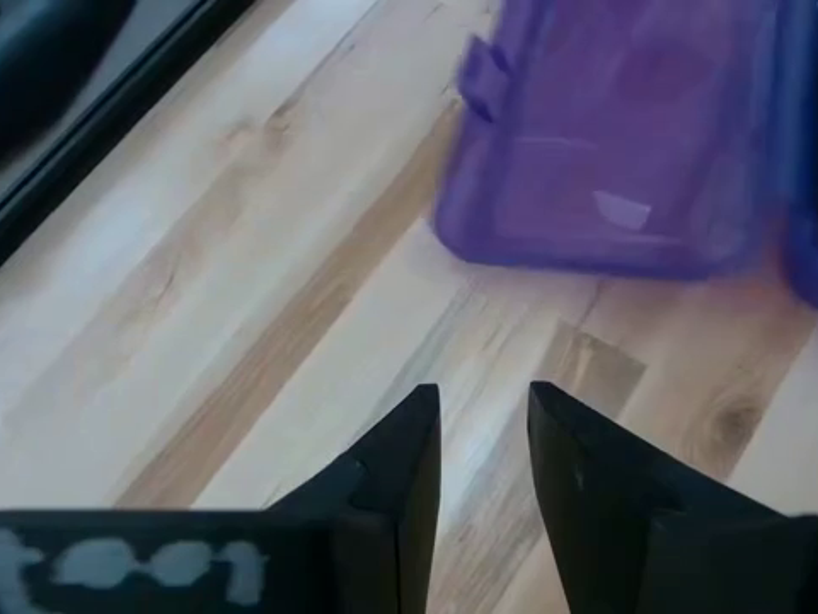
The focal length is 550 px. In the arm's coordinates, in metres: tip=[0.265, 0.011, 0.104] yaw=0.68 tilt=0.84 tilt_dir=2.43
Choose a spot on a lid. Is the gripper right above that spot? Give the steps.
Lid: pixel (610, 173)
Spot straight below the gripper: (526, 497)
Offset right in the image ≈ 0.051 m
Offset up in the image ≈ 0.143 m
Image right, in the arm's axes = (cos(yaw), sin(yaw)) = (cos(0.68), sin(0.68)) = (0.778, 0.629)
Image up, in the arm's axes = (-sin(yaw), cos(yaw)) = (-0.629, 0.778)
Move = offset right · image right + offset up · image up = 0.051 · (0.778, 0.629) + 0.143 · (-0.629, 0.778) = (-0.050, 0.143) m
Goal = tip + move = (0.265, 0.011) + (-0.050, 0.143) = (0.215, 0.154) m
Distance to move = √((-0.050)² + 0.143²) = 0.151 m
Lined up (within 0.02 m)? 0.151 ≥ 0.02, so no
